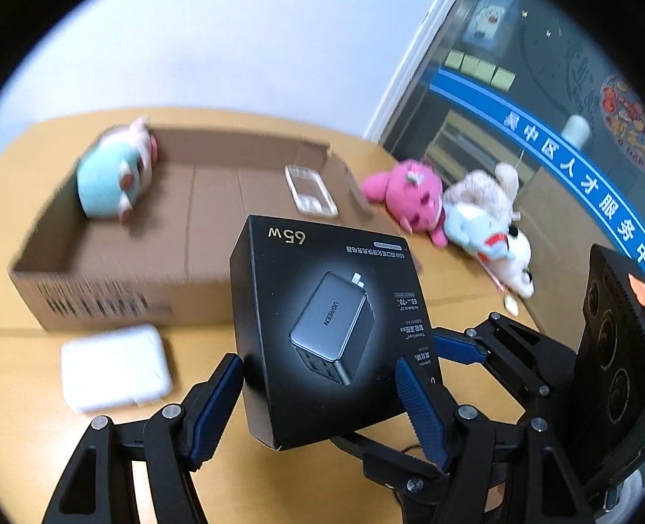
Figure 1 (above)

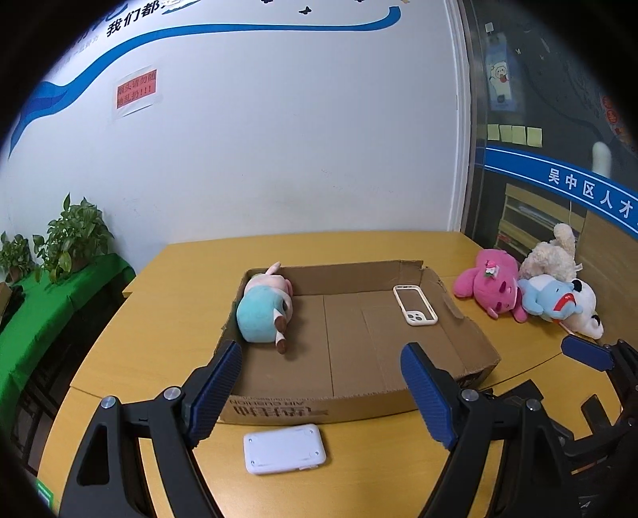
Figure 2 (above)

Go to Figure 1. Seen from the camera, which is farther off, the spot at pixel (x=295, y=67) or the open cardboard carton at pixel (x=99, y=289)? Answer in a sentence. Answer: Ranking the spot at pixel (x=295, y=67) and the open cardboard carton at pixel (x=99, y=289) by depth, the farther comes out as the spot at pixel (x=295, y=67).
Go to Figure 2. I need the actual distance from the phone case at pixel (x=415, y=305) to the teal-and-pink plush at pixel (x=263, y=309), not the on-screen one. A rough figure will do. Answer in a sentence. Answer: Going straight from the phone case at pixel (x=415, y=305) to the teal-and-pink plush at pixel (x=263, y=309) covers 346 mm.
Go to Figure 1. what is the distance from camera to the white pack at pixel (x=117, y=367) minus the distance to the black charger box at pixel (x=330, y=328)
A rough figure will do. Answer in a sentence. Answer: Measured from the camera, the white pack at pixel (x=117, y=367) sits behind the black charger box at pixel (x=330, y=328) by 48 mm.
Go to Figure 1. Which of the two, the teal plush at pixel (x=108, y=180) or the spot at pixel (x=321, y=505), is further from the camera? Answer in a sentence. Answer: Between the spot at pixel (x=321, y=505) and the teal plush at pixel (x=108, y=180), the one that lies farther from the camera is the teal plush at pixel (x=108, y=180).
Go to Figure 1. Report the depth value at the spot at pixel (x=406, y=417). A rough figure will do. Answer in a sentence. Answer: The spot at pixel (x=406, y=417) is at a depth of 254 mm.
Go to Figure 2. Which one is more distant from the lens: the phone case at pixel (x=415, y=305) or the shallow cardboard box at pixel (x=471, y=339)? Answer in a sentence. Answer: In terms of distance to the camera, between the phone case at pixel (x=415, y=305) and the shallow cardboard box at pixel (x=471, y=339) the larger belongs to the phone case.
